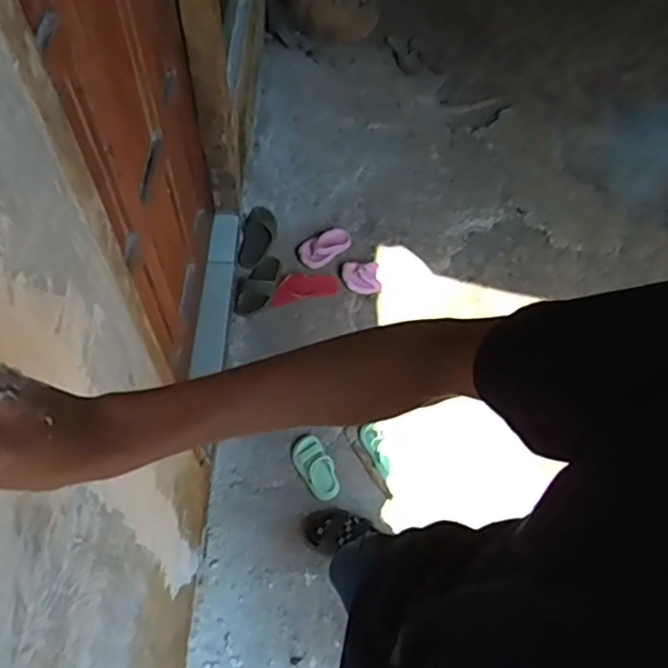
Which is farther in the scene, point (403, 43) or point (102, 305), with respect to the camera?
point (403, 43)

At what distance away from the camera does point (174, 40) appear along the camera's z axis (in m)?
1.375

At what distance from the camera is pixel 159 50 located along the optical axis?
1.280 m

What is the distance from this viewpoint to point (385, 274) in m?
1.948

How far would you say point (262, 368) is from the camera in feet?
1.491

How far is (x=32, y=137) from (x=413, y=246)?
5.507 ft

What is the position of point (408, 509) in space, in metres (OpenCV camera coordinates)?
(0.195, 0.459, 1.618)

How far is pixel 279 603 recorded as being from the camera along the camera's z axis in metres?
1.480

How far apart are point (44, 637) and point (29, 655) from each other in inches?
1.44

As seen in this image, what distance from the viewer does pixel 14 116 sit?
49.7cm

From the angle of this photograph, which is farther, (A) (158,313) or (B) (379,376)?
(A) (158,313)

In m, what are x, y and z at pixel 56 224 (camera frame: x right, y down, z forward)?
(-0.262, -0.104, 0.583)

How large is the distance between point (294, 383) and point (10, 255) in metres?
0.254

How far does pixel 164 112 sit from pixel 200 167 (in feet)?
1.288

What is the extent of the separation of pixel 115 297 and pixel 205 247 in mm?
1083

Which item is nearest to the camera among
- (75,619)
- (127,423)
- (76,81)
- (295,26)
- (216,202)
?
(127,423)

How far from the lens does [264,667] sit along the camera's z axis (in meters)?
1.403

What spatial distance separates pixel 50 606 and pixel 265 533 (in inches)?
37.78

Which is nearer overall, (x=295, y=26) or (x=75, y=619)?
(x=75, y=619)

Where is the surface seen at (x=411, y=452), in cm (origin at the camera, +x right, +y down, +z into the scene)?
(20.1, 30.7, 160.7)

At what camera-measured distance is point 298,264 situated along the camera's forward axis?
193.1 centimetres

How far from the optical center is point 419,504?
1.618m

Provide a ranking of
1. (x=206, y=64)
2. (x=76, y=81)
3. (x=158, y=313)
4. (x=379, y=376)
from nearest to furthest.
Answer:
1. (x=379, y=376)
2. (x=76, y=81)
3. (x=158, y=313)
4. (x=206, y=64)
